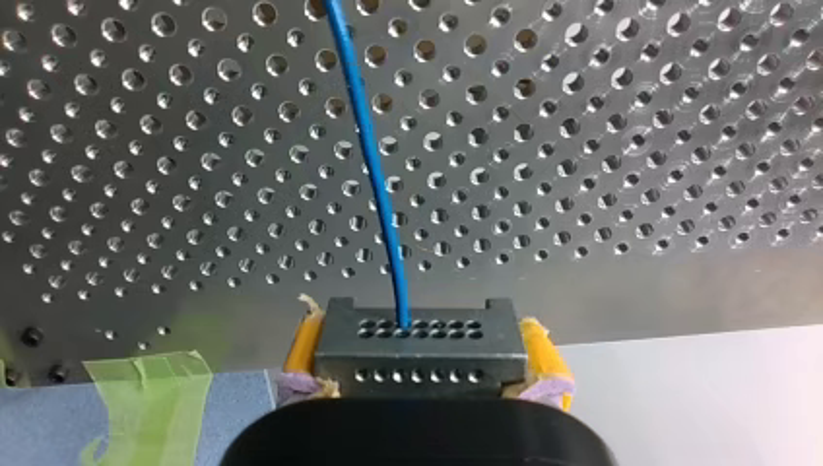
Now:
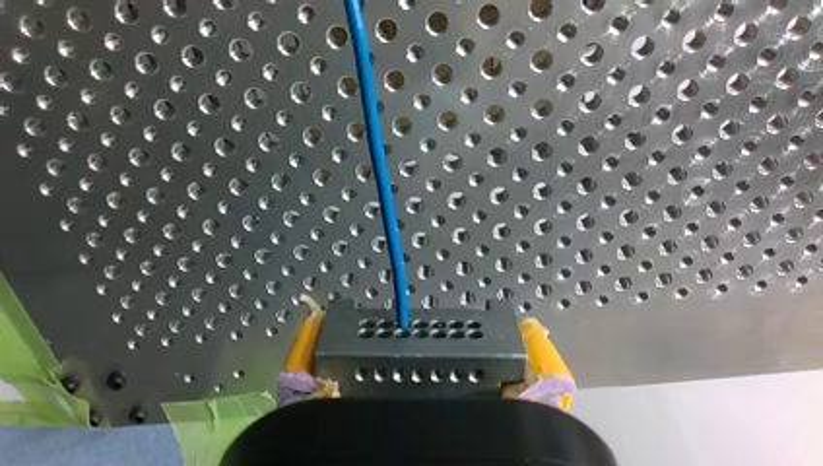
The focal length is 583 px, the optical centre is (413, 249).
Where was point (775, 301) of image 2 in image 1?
[717, 258]
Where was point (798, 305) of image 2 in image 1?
[740, 262]
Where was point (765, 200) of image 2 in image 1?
[708, 151]
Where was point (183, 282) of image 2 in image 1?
[98, 230]
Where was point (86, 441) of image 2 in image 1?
[11, 403]
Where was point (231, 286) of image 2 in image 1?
[151, 235]
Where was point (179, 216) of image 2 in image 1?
[88, 156]
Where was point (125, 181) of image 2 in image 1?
[27, 116]
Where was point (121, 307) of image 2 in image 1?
[32, 257]
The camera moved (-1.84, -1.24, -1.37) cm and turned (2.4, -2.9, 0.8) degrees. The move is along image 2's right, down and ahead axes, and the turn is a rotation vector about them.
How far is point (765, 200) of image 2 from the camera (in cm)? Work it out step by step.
In image 1: (708, 151)
Lens distortion: small
Corrected for the turn = (708, 151) rotated by (-2.4, 2.9, -0.8) degrees = (743, 169)
Disparity in y = 169 - 200 = -31 px
Pixels from centre = 169 - 249 = -80 px
Depth = (focal length · move down - pixels from centre · move ahead) / disparity = (583 · (-1.24) - (-80) · (-1.37)) / (-31) = (-722.92 - 109.6) / (-31) = -832.52 / (-31) = 26.9 cm
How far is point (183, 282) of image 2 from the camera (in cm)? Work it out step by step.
In image 1: (98, 230)
Lens distortion: small
Corrected for the turn = (98, 230) rotated by (-2.4, 2.9, -0.8) degrees = (135, 259)
Disparity in x = 135 - 183 = -48 px
Pixels from centre = 135 - 413 = -278 px
Depth = (focal length · move right - pixels from centre · move ahead) / disparity = (583 · (-1.84) - (-278) · (-1.37)) / (-48) = (-1072.72 - 380.86) / (-48) = -1453.58 / (-48) = 30.3 cm
